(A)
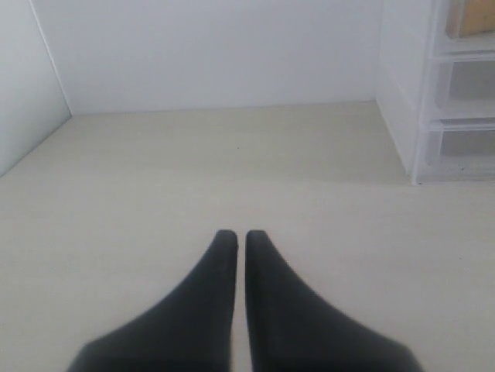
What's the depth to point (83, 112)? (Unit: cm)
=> 71.7 centimeters.
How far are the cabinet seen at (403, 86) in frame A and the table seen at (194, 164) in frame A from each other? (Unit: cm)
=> 28.5 centimeters.
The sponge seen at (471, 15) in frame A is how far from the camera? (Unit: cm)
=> 36.5 centimeters.
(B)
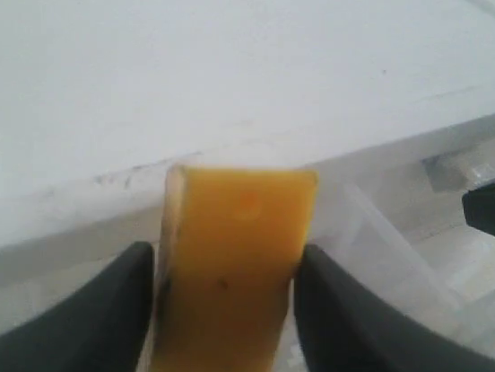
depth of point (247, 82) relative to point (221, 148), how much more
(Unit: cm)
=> 4.3 centimeters.
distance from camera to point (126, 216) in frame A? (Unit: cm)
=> 43.8 centimeters.
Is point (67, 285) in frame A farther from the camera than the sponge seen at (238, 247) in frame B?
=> Yes.
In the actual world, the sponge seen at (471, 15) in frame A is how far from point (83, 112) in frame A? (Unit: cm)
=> 62.7 centimeters.
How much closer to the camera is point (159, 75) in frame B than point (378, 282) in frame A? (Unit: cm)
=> 11.6 centimeters.
